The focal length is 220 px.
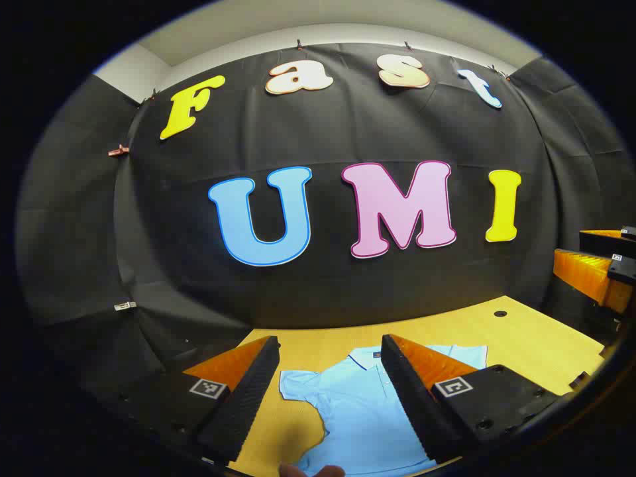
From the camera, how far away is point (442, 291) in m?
0.650

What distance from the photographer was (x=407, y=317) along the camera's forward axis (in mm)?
688

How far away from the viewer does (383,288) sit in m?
0.670

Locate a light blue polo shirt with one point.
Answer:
(350, 411)

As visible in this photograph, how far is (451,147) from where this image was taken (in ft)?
1.848

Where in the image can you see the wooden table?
[522, 344]

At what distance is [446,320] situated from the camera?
2.000 feet

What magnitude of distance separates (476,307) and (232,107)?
129.2 cm

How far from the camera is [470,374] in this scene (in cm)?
6.0

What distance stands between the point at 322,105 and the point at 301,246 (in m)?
0.565

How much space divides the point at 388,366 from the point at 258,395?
8.6 centimetres

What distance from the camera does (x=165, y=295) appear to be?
0.653 meters

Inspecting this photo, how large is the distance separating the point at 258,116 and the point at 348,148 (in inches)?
13.92

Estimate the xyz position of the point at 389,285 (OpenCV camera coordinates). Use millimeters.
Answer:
(237, 178, 665)

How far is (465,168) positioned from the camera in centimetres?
56.2

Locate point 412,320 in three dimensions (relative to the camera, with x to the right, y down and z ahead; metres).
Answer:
(0.352, 0.353, 0.686)
